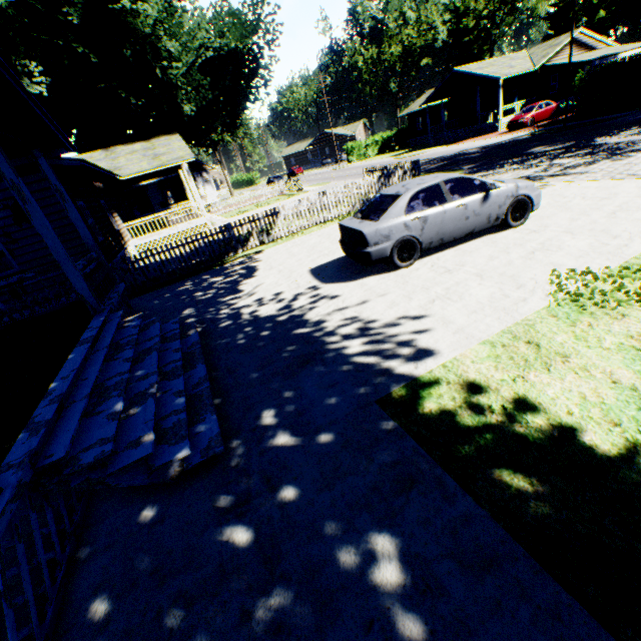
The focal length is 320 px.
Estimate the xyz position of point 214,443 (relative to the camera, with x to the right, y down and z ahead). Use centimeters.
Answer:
(-123, 143, 374)

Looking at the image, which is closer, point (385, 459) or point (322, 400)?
point (385, 459)

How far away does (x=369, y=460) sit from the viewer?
3211mm

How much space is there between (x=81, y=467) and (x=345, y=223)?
21.7 feet

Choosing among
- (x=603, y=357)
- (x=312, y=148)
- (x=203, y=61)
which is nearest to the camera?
(x=603, y=357)

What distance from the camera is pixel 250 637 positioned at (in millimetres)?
2227

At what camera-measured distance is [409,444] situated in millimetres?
3254

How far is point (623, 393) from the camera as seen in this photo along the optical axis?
313cm

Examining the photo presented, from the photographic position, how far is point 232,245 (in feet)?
43.2

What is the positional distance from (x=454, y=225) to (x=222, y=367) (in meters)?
5.81

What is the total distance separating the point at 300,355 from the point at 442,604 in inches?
141

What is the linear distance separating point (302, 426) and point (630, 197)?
368 inches

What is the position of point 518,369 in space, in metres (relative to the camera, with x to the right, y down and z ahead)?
(2.32, 0.57, 3.76)

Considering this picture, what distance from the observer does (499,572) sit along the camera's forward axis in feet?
7.17

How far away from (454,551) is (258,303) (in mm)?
6330

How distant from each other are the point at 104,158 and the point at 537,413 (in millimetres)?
26529

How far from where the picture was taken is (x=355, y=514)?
2781 mm

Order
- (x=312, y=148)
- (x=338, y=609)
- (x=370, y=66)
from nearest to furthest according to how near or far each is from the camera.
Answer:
(x=338, y=609), (x=370, y=66), (x=312, y=148)

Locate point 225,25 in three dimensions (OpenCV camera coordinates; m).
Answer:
(-6.68, -20.82, 22.62)

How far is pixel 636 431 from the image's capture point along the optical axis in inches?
109

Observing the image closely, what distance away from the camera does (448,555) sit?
2.35 meters

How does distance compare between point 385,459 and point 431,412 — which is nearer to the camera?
point 385,459

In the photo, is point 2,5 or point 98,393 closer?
point 98,393
